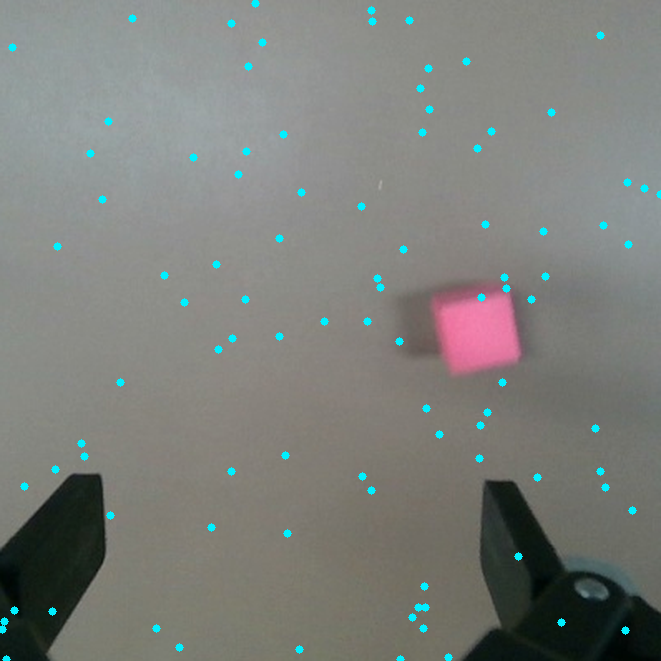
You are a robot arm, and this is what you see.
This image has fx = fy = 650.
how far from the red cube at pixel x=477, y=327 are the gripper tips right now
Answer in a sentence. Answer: Right now, the red cube at pixel x=477, y=327 is 397 millimetres from the gripper tips.
